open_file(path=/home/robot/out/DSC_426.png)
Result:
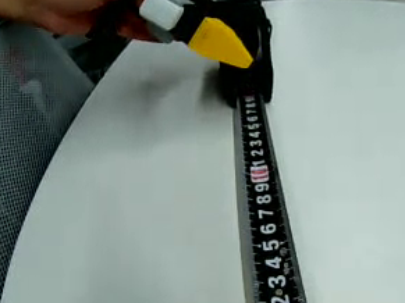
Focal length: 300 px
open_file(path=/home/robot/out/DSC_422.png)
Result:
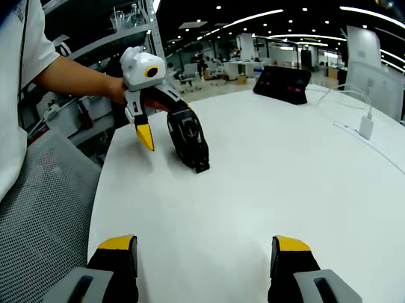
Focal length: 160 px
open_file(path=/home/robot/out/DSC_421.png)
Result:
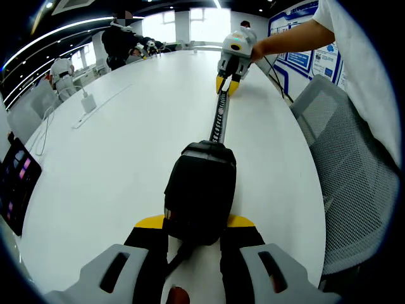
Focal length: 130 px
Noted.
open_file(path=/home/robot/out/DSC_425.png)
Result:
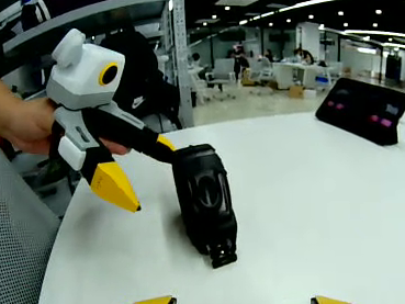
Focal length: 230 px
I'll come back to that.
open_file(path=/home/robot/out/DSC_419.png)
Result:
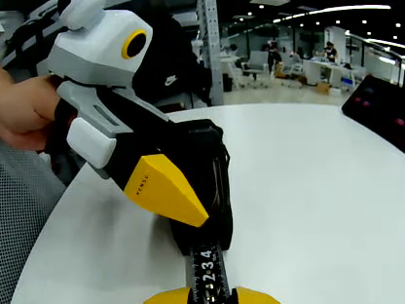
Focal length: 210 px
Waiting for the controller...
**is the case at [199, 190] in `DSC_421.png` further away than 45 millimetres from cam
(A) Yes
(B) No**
(A)

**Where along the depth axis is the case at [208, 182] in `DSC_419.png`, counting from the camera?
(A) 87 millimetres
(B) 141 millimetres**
(B)

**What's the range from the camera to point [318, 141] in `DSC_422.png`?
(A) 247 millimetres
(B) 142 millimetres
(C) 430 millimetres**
(A)

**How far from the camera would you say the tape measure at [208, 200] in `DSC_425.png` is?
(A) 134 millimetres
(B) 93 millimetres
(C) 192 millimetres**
(C)

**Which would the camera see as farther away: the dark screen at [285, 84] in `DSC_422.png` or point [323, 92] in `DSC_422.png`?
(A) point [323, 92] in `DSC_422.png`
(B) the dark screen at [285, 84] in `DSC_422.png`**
(A)

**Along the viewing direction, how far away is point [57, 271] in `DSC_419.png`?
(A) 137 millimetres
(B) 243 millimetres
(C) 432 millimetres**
(A)

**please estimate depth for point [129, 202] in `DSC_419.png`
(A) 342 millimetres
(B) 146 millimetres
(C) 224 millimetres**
(C)

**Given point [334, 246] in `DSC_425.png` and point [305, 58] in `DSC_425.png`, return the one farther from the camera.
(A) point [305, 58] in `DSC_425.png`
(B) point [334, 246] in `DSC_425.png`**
(A)

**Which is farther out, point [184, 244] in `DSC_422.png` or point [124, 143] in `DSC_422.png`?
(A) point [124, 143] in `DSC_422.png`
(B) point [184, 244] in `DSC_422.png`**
(A)

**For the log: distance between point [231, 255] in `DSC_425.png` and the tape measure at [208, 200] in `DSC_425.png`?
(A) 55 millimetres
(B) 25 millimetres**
(A)

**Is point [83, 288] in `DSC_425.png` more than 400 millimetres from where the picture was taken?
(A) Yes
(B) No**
(B)

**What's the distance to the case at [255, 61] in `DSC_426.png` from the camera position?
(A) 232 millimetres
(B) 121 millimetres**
(A)

